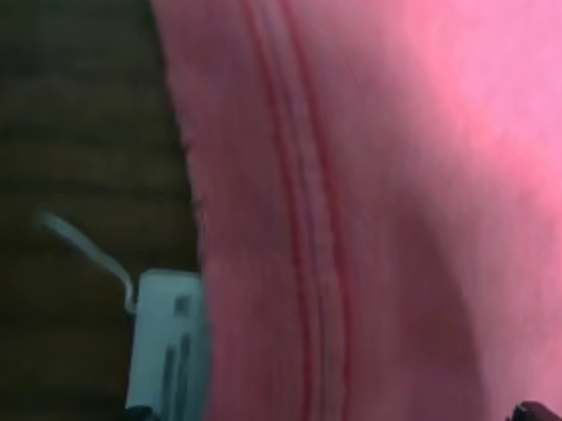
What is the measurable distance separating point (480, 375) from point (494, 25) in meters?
0.060

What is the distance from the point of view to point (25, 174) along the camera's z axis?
10.3cm

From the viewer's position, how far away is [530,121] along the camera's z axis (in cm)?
10.9

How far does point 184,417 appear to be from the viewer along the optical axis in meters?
0.096

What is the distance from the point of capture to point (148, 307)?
0.324 ft

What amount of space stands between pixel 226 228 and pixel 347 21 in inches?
1.55

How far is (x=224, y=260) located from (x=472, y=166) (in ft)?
0.142

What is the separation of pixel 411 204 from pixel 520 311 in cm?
2.5

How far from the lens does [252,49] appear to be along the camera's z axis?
104 mm

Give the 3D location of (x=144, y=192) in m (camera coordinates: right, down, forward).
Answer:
(-0.021, -0.003, 0.102)

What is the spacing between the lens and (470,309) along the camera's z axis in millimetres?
102

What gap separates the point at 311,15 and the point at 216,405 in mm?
62

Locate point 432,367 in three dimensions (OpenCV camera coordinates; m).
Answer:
(0.024, 0.024, 0.100)

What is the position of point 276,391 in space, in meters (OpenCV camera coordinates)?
(0.000, 0.027, 0.097)

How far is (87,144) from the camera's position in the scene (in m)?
0.103

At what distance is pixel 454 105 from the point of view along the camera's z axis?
0.352 ft

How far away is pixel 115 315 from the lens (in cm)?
10.1

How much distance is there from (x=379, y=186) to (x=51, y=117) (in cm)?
5.2
